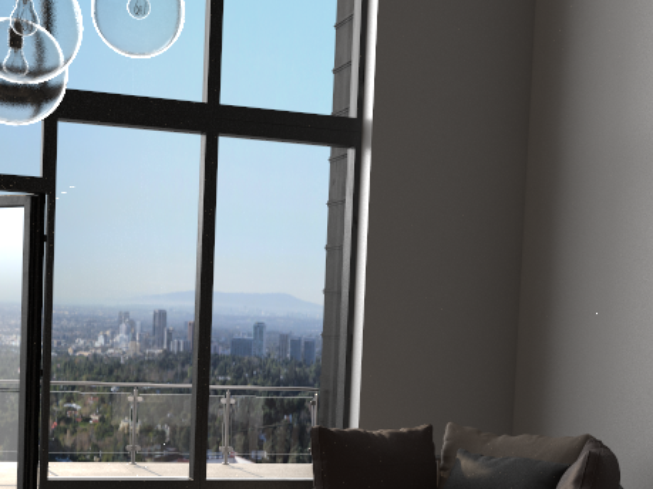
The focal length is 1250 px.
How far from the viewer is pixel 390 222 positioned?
7.01 metres

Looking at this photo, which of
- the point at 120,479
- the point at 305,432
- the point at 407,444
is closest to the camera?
the point at 407,444

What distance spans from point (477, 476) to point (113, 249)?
2.42 meters

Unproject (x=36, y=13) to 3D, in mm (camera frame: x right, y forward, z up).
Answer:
(-577, 2569, 454)

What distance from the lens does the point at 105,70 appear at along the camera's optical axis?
6.83m

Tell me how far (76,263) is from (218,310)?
0.82 m

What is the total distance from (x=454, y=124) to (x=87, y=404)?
257cm

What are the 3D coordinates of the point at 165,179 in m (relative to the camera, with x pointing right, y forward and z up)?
(-0.88, 6.90, 0.34)

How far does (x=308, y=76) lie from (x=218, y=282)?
4.16ft

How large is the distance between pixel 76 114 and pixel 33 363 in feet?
4.35

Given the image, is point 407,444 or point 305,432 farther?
point 305,432

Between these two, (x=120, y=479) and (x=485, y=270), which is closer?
(x=120, y=479)

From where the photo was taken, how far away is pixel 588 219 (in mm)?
6565

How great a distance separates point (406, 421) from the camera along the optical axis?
6.98 m

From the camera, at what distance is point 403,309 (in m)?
7.01

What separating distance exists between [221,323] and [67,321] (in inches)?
33.2

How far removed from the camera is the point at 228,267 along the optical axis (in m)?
6.98

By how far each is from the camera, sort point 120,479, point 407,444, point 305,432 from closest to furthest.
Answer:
point 407,444 < point 120,479 < point 305,432

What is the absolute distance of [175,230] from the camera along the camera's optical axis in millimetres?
6903

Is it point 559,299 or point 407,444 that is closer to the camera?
point 407,444

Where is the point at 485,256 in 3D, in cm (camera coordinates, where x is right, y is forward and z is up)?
(91, 718, -7)

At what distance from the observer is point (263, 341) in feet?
23.0

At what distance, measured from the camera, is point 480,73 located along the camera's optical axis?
7.22 m
